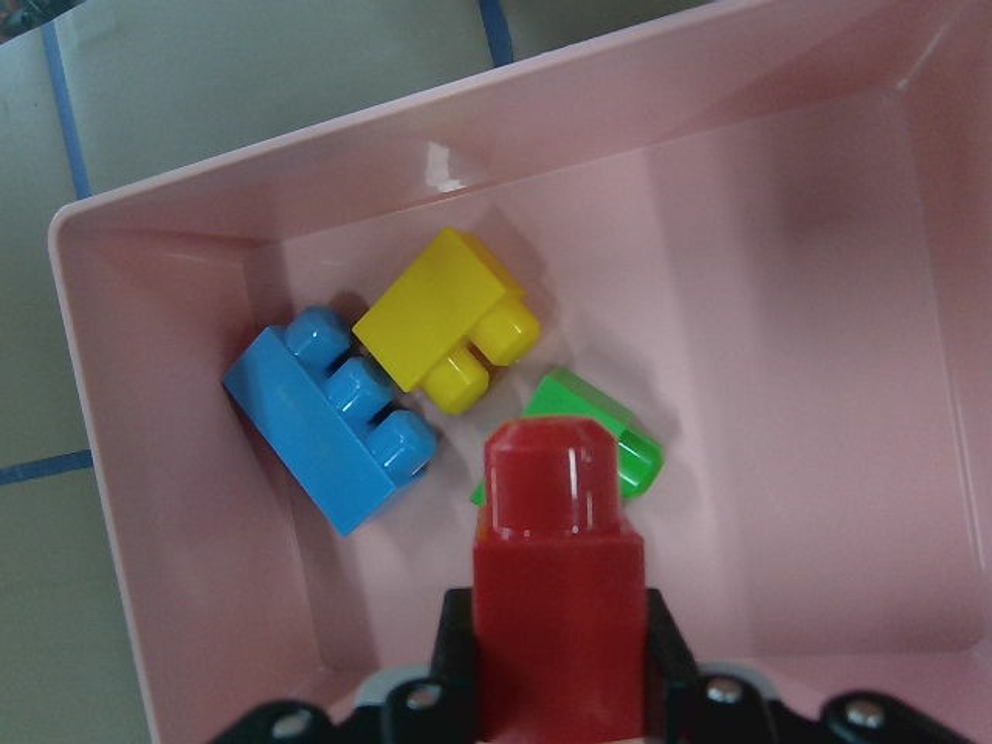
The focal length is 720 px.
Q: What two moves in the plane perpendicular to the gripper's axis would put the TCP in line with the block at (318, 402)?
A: left by 3.7 inches, then up by 1.0 inches
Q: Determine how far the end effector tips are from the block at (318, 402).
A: about 7.5 inches
